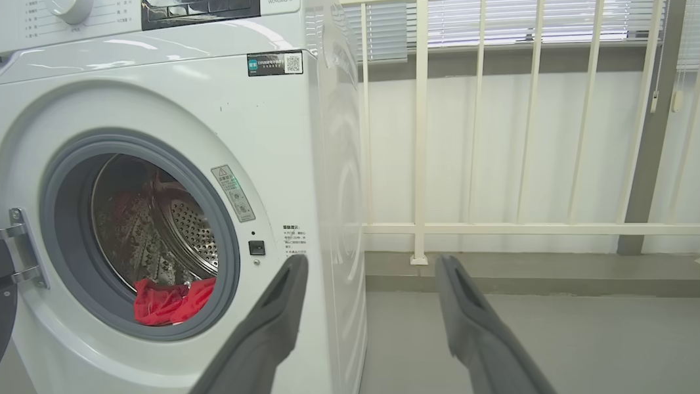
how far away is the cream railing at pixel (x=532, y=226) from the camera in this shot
4.1 ft

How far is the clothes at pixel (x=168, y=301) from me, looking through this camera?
1.9 ft

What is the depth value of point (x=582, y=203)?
4.2 ft

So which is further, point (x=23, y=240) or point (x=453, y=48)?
point (x=453, y=48)

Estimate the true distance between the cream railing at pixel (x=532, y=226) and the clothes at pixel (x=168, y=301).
4.1 ft

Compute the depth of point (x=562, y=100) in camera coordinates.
4.0 ft

